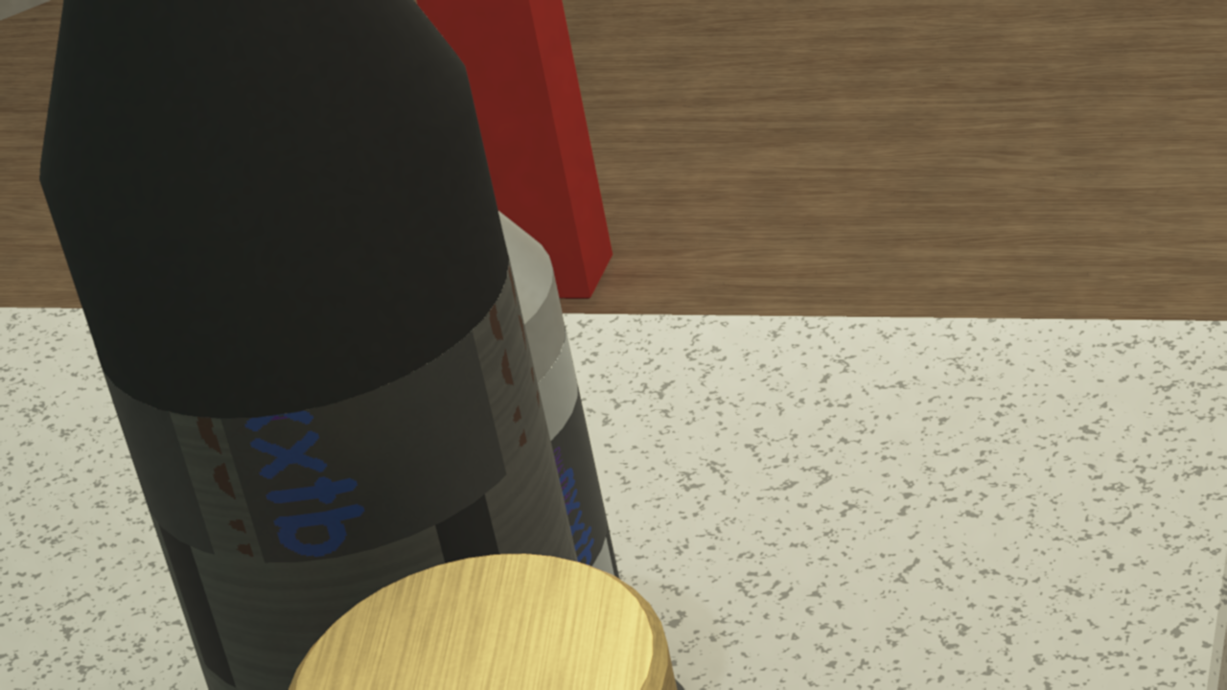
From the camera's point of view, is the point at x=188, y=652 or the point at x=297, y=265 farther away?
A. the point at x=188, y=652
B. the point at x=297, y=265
A
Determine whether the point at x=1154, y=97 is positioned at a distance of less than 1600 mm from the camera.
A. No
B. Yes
A
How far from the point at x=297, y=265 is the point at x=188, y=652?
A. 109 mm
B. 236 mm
B
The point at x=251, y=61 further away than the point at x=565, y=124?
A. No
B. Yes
A
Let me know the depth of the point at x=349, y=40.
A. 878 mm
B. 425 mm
B
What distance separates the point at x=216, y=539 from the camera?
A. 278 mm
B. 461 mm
B
